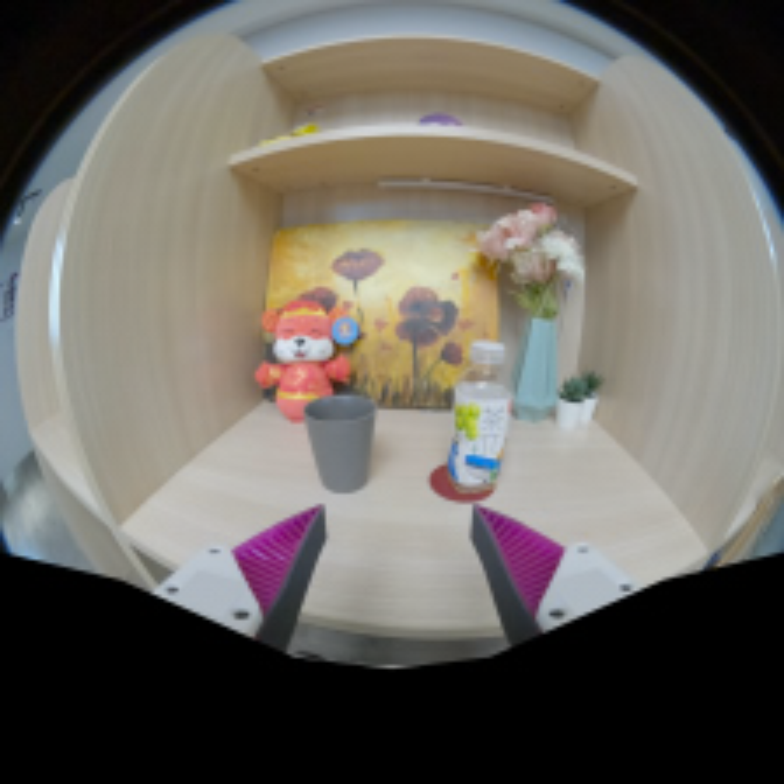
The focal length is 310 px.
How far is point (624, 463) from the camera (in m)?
0.394
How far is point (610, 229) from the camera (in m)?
0.440
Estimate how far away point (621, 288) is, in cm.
44.6
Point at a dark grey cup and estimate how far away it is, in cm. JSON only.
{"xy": [337, 425], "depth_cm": 31.7}
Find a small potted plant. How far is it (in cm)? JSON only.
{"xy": [572, 390], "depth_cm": 51.9}
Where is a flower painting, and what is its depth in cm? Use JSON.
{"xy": [418, 292], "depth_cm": 58.9}
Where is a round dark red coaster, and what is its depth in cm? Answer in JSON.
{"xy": [442, 484], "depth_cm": 37.8}
